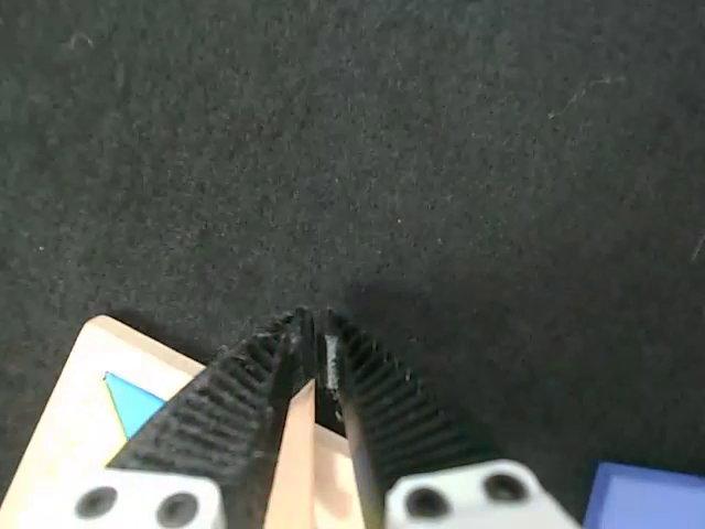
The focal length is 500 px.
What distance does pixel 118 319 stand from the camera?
14.4 cm

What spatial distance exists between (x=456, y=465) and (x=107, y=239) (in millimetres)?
109

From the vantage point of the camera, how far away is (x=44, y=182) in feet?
0.45

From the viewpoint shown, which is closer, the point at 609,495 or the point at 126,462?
the point at 126,462

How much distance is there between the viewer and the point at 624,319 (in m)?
0.14

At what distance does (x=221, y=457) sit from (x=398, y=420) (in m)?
0.03

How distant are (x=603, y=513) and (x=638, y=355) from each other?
0.144 feet

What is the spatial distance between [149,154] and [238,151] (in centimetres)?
2.4

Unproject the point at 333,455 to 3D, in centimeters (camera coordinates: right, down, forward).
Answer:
(-0.4, 5.6, 14.1)

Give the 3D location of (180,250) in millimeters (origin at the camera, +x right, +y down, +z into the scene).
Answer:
(-46, -2, 140)

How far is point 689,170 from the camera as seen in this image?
0.13 m

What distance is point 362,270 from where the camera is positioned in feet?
0.45

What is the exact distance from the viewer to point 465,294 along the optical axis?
5.44 inches

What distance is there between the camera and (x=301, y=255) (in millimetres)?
139

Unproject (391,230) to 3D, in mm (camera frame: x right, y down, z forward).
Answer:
(12, -7, 136)

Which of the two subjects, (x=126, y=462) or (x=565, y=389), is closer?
(x=126, y=462)

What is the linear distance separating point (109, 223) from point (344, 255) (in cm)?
6.6

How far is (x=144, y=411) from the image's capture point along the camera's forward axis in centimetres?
14.2

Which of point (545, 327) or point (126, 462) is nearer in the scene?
point (126, 462)

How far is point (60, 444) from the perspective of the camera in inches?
5.76

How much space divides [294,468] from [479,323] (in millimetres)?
65
